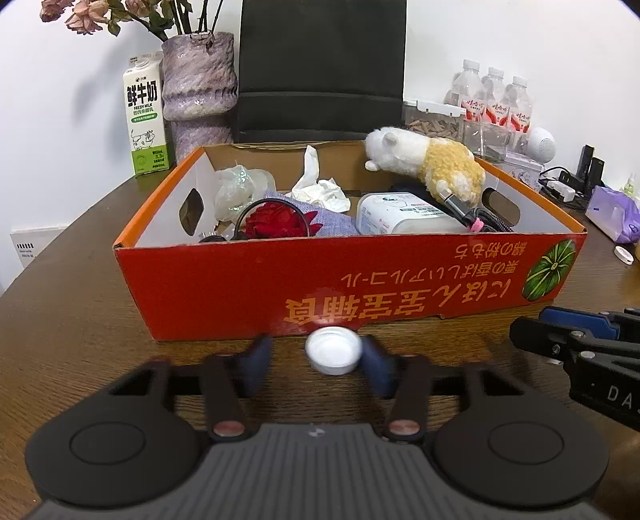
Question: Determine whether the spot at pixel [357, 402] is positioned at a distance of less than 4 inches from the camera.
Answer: No.

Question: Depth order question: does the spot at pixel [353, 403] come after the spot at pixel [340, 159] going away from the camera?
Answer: No.

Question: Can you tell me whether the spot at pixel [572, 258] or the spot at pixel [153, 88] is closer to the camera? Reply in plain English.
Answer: That's the spot at pixel [572, 258].

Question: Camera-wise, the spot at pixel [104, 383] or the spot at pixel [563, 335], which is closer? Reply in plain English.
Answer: That's the spot at pixel [563, 335].

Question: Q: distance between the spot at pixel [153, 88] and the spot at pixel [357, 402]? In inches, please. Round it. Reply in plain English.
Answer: roughly 22 inches

